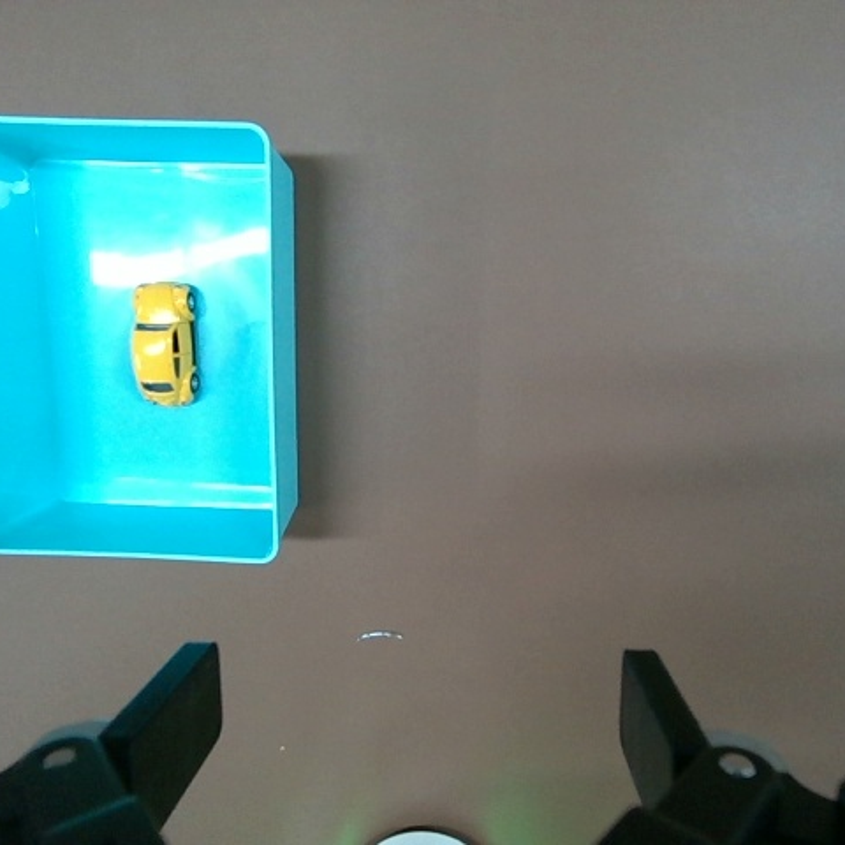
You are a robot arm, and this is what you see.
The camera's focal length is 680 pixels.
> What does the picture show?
A yellow toy car sits in a bright blue plastic bin on a brownish-grey surface, with two black gripper fingers at the bottom edge.
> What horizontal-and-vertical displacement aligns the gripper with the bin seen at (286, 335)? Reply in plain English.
13.6 centimetres to the left and 10.5 centimetres up, roughly.
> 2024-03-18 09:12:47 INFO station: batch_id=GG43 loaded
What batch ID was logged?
The logged batch ID is GG43.
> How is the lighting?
Fairly bright, with glare and soft shadows.
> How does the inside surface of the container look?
It is smooth and shiny, with bright white glare on it.
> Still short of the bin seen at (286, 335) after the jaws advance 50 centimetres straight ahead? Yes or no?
no
